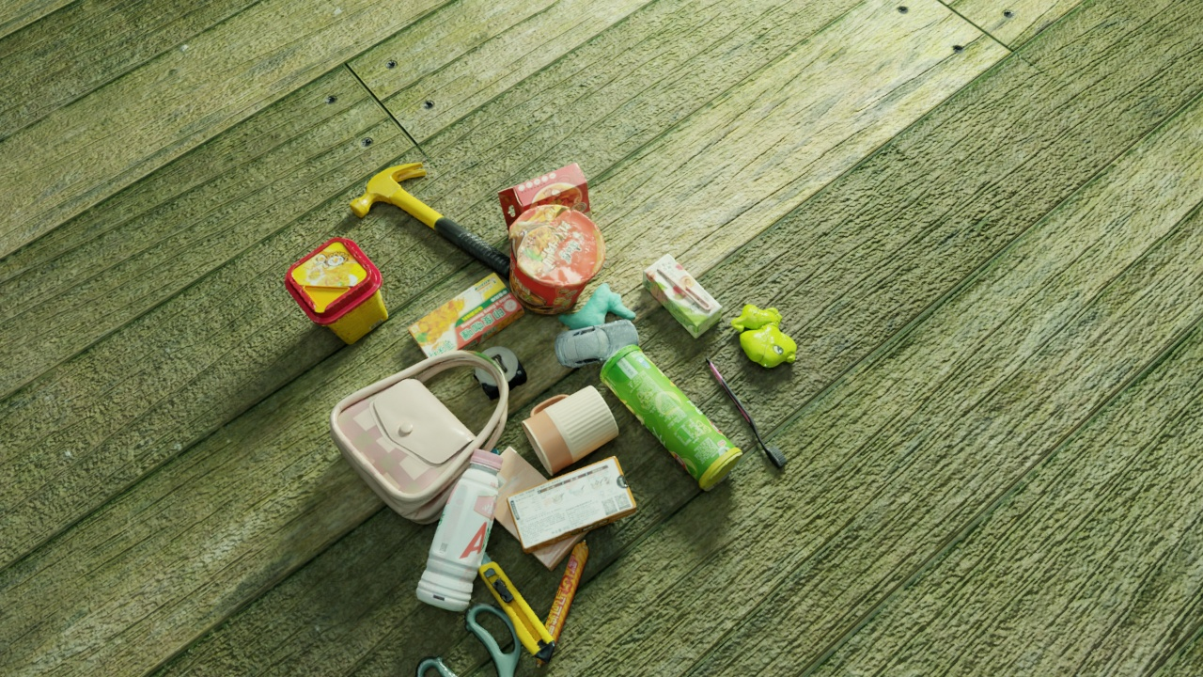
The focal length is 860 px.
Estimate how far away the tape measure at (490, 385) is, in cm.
122.8
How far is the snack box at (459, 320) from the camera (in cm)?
127.2
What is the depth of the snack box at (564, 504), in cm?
110.7
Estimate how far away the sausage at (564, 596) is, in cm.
108.1
